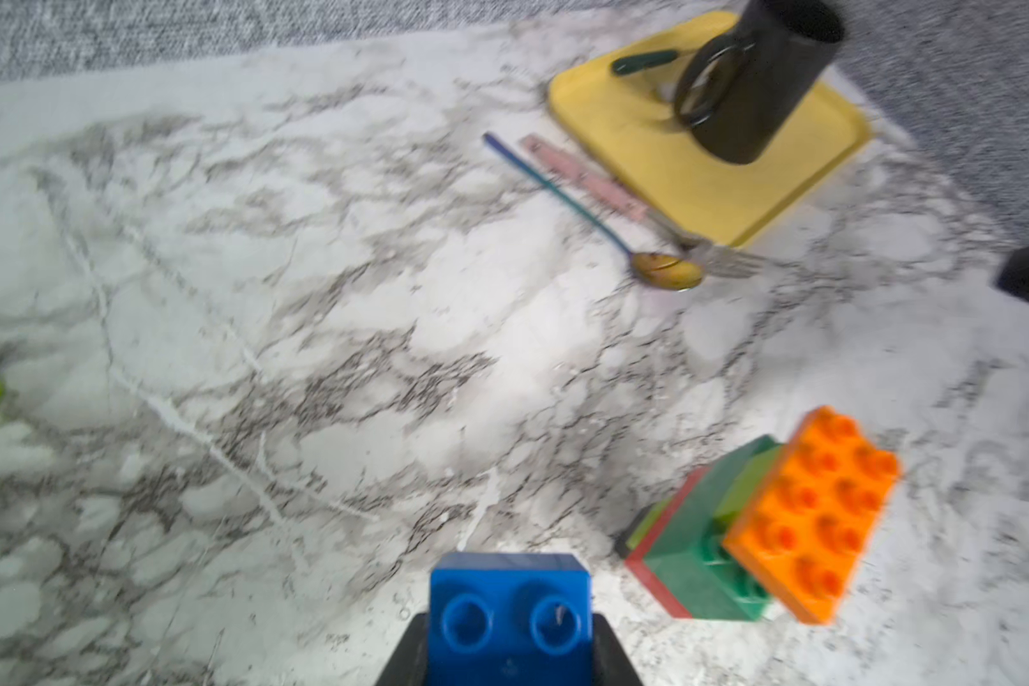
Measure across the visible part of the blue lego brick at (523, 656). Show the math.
True size ~ 2.9 cm
Edges: (428, 654), (591, 658)
Size in the image = sqrt((591 - 428)**2 + (658 - 654)**2) = 163 px
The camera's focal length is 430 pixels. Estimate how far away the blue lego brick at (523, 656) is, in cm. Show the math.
Depth = focal length * true size / size in the image = 430 * 2.9 / 163 = 7.7 cm
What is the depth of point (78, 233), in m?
0.250
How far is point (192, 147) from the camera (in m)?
0.286
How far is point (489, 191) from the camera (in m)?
0.319
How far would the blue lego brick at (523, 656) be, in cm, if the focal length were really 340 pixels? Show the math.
Depth = focal length * true size / size in the image = 340 * 2.9 / 163 = 6.0 cm
